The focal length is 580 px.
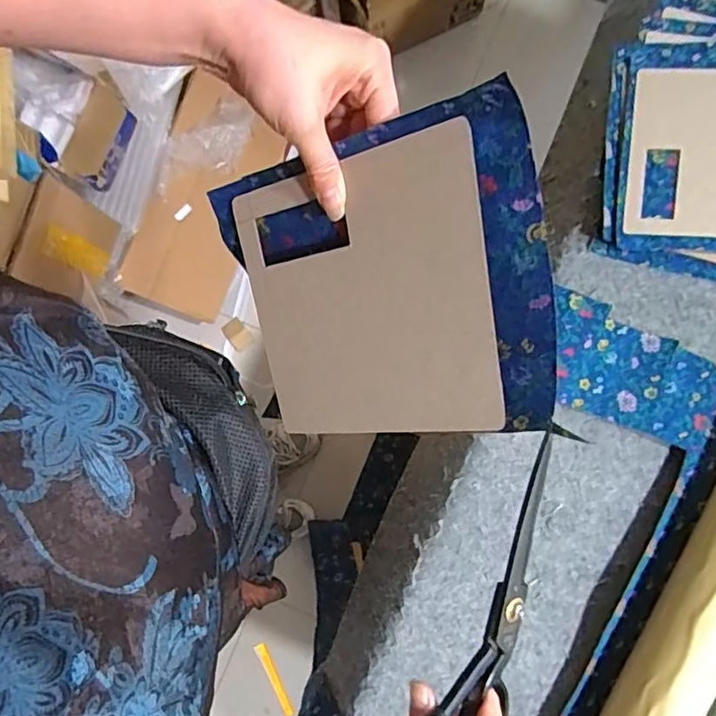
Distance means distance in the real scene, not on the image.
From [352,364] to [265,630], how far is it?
1150 mm

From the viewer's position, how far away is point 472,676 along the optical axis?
0.34m

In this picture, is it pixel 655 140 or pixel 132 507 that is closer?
pixel 132 507

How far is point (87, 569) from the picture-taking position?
9.10 inches

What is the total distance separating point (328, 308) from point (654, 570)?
50.0 cm

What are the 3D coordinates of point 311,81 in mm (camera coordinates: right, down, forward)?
(-28, -152, 354)

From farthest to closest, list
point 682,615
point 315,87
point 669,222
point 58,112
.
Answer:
point 58,112 → point 669,222 → point 682,615 → point 315,87

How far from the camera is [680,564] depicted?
2.080 feet

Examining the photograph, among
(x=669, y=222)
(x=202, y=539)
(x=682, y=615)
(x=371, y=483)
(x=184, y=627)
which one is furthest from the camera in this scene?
(x=371, y=483)

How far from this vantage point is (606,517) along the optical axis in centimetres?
66.8

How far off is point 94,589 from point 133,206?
3.961ft

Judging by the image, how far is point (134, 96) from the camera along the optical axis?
1176 mm

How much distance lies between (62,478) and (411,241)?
24.1cm

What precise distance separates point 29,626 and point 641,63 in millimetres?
794

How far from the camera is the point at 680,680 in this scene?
0.56m

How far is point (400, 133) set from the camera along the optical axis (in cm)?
36.9

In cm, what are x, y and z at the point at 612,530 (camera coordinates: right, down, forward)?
(28.7, 20.0, 66.5)

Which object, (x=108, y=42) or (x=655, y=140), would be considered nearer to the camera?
(x=108, y=42)

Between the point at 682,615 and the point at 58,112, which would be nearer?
the point at 682,615

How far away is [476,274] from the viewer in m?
0.35

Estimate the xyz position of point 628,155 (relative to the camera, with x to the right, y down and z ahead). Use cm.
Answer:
(29.2, -21.3, 70.7)

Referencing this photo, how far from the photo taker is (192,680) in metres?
0.27

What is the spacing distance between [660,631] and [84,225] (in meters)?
1.10
